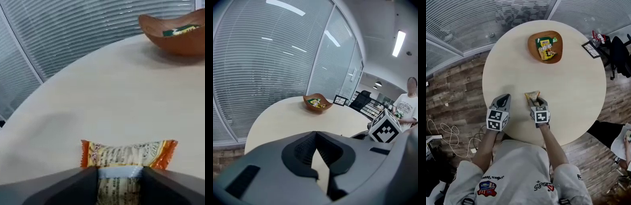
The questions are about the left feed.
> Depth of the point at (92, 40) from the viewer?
about 72.3 cm
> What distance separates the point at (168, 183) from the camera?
about 6.8 cm
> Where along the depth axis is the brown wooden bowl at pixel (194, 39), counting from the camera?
about 18.0 cm
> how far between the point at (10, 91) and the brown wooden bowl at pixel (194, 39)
about 150.4 cm
